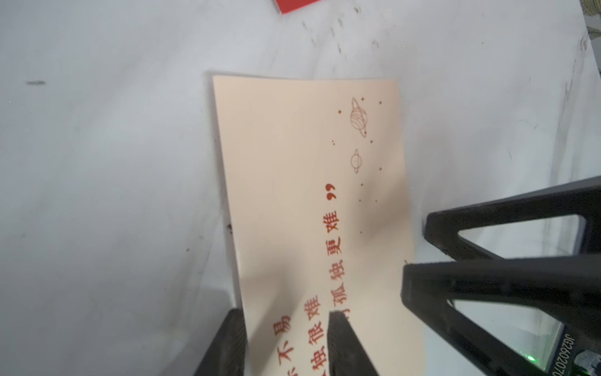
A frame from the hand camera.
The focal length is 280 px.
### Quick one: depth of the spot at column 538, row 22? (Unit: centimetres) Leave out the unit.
22.0

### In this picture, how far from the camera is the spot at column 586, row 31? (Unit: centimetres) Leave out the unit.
27.0

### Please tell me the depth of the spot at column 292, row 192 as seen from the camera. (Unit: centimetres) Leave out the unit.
11.3

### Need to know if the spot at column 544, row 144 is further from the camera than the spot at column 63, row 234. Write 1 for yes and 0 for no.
1

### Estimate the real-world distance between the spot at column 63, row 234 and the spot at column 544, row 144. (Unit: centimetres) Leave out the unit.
30.5

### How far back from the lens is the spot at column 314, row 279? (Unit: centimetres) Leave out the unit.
12.0

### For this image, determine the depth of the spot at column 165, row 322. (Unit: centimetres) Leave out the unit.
9.1

